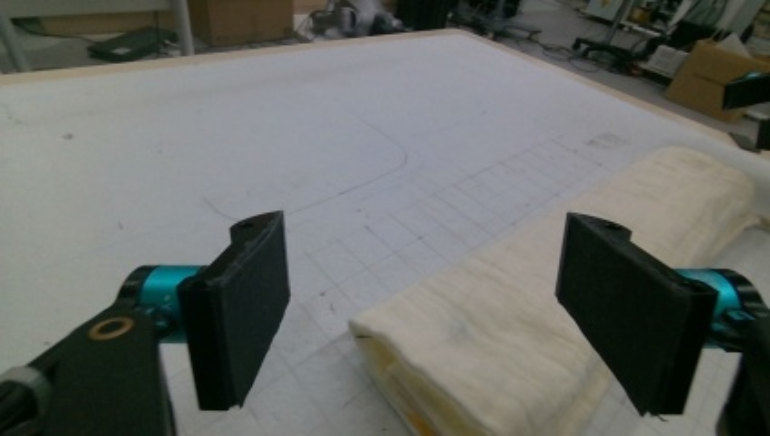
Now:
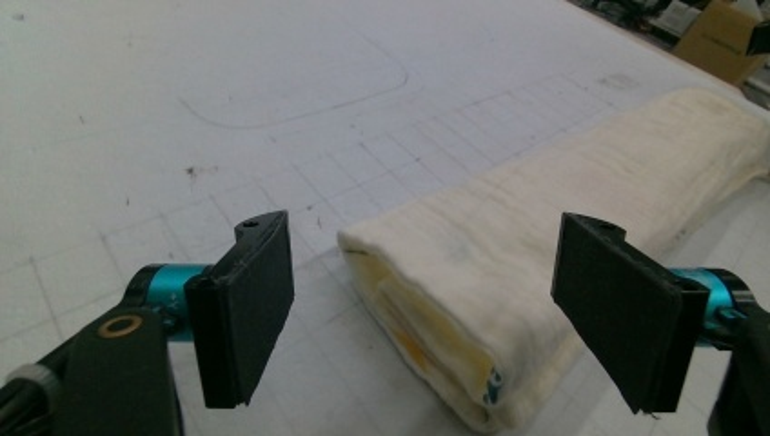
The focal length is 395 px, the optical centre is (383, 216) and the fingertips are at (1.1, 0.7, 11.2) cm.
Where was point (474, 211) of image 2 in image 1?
[472, 291]
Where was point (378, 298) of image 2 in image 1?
[388, 381]
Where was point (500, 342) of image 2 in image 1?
[499, 424]
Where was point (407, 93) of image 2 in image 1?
[407, 173]
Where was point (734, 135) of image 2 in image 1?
[718, 190]
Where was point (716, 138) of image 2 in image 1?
[701, 195]
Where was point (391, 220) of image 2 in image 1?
[396, 305]
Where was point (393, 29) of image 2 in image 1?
[391, 112]
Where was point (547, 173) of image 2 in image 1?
[540, 246]
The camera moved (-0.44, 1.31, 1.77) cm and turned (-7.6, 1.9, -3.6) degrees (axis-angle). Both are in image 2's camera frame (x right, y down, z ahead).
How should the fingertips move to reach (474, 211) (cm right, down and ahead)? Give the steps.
Match in image 1: (472, 291)
Lens distortion: small
Corrected for the turn = (472, 291) rotated by (7.6, -1.9, 3.6) degrees = (454, 242)
Disparity in y = 242 - 211 = 31 px
Pixels from centre = 242 - 216 = 26 px
Depth = (focal length * move down - pixels from centre * move ahead) / disparity = (395 * 1.31 - 26 * 1.77) / 31 = (517.45 - 46.02) / 31 = 471.43 / 31 = 15.2 cm
Right of the camera = (x - centre x) * depth / focal length = (474 - 383) * 15.2 / 395 = 3.5 cm
Down from the camera = (y - centre y) * depth / focal length = (211 - 216) * 15.2 / 395 = -0.2 cm
Offset = (right, down, depth) - fingertips = (3.5, -0.2, 15.2) - (1.1, 0.7, 11.2) = (2.4, -0.9, 4.0) cm
Between the fingers? no
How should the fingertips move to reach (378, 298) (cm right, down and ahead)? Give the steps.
Match in image 1: (388, 381)
Lens distortion: small
Corrected for the turn = (388, 381) rotated by (7.6, -1.9, 3.6) degrees = (367, 322)
Disparity in y = 322 - 298 = 24 px
Pixels from centre = 322 - 216 = 106 px
Depth = (focal length * move down - pixels from centre * move ahead) / disparity = (395 * 1.31 - 106 * 1.77) / 24 = (517.45 - 187.62) / 24 = 329.83 / 24 = 13.7 cm
Right of the camera = (x - centre x) * depth / focal length = (378 - 383) * 13.7 / 395 = -0.2 cm
Down from the camera = (y - centre y) * depth / focal length = (298 - 216) * 13.7 / 395 = 2.8 cm
Offset = (right, down, depth) - fingertips = (-0.2, 2.8, 13.7) - (1.1, 0.7, 11.2) = (-1.3, 2.1, 2.5) cm
Between the fingers? no
